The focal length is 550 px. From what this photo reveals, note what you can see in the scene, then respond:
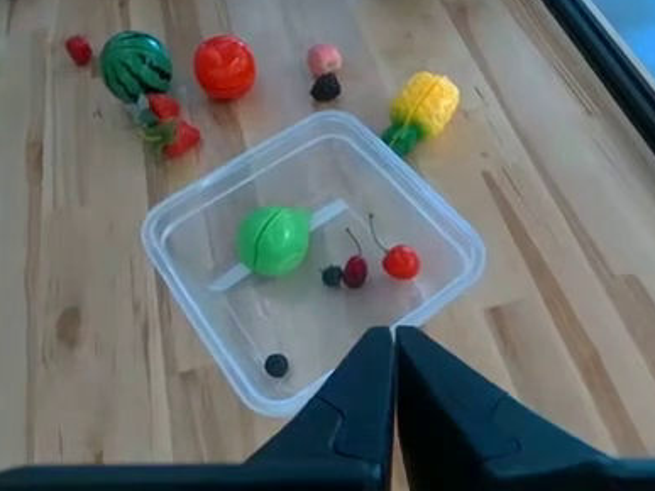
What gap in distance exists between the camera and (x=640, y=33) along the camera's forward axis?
1.815 meters

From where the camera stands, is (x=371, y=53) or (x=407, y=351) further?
(x=371, y=53)

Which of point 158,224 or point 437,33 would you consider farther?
point 437,33

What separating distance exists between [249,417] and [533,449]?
31.8 cm

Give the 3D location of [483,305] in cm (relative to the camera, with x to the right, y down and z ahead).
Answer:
(11.0, 4.2, 38.3)

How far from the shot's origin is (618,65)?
47.7 centimetres

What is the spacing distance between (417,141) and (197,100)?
0.679ft

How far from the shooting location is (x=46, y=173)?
47.7 centimetres

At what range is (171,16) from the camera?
1.895ft

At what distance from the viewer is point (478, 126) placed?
46.8cm

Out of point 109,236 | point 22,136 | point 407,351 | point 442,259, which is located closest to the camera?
point 407,351

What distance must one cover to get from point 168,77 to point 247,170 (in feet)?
0.384

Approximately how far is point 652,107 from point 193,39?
42.8 cm

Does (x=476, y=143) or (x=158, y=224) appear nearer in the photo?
(x=158, y=224)

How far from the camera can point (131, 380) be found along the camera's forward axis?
37.5 centimetres

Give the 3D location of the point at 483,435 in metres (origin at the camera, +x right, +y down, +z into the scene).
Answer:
(0.018, 0.022, 0.063)

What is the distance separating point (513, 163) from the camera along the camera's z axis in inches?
17.52

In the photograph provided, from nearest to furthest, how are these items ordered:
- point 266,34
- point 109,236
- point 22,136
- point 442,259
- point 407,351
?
point 407,351 → point 442,259 → point 109,236 → point 22,136 → point 266,34

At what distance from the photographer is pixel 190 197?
440 millimetres

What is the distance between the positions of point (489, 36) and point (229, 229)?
1.030 ft

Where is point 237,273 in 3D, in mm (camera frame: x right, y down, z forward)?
(-67, 21, 412)

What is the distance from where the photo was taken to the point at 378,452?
0.196 feet

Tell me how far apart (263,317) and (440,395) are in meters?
0.325
